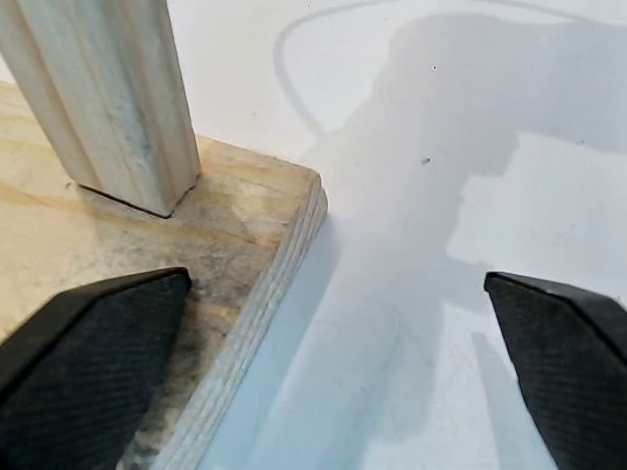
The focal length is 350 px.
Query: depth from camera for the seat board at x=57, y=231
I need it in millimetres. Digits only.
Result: 113
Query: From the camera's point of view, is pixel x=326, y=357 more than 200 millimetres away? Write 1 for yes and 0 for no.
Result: 0
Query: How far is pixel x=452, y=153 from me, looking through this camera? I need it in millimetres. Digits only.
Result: 153
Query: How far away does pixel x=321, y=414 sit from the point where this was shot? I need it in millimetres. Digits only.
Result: 99
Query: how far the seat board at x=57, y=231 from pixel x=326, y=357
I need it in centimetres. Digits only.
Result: 9.1
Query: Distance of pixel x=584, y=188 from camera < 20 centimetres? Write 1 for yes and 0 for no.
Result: 1
